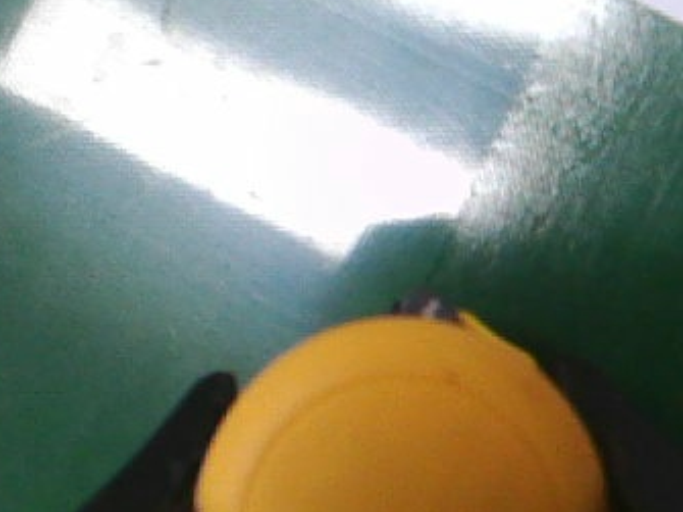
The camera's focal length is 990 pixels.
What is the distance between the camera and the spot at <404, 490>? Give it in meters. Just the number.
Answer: 0.086
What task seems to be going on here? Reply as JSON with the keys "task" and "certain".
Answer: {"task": "holding or moving a round yellow-orange object over a green surface", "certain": false}
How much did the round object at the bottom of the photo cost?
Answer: The photo doesn't show its price, so I can't tell.
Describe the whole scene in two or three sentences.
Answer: A round yellow-orange object fills the bottom of the view, with dark shapes that look like gripper fingers on either side of it. Behind it is a green surface with a bright, glaring reflection across the upper part. The picture is rather blurry.
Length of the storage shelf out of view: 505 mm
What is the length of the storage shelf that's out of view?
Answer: 505 mm
